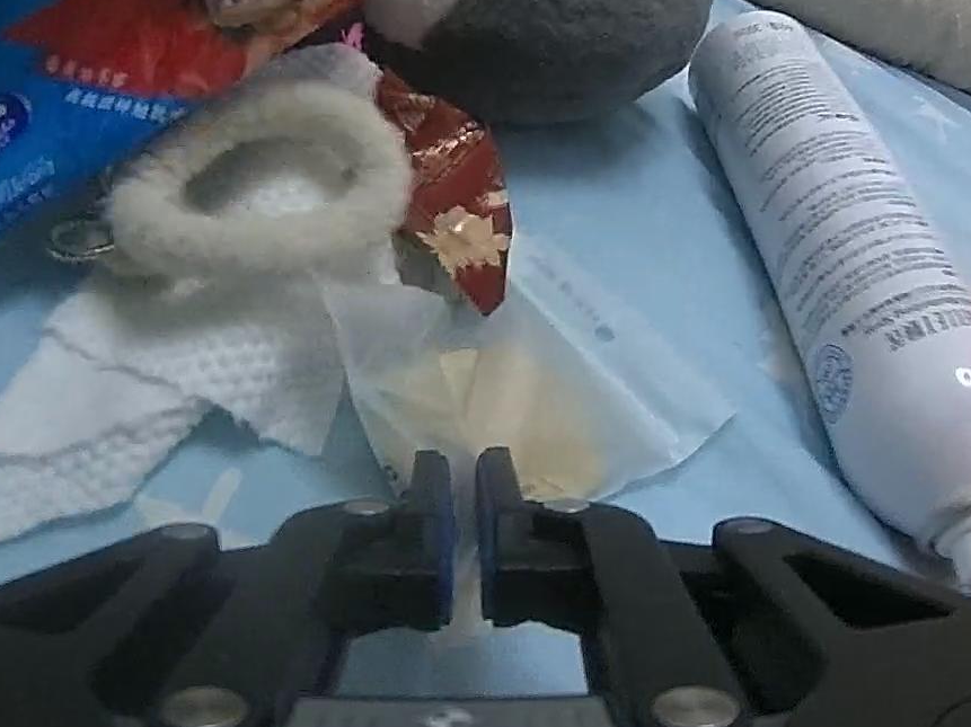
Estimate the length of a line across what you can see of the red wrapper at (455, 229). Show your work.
Actual size ≈ 5.5 cm
Endpoints: (435, 98), (467, 301)
Apparent size = √((467 - 435)² + (301 - 98)²) = 206 px
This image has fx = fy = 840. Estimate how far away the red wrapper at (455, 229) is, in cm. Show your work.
Depth = focal length · actual size / apparent size = 840 · 5.5 / 206 = 22.4 cm
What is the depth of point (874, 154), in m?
0.247
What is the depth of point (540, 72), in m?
0.249
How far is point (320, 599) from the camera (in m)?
0.079
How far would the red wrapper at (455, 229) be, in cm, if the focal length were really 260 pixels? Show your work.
Depth = focal length · actual size / apparent size = 260 · 5.5 / 206 = 6.9 cm
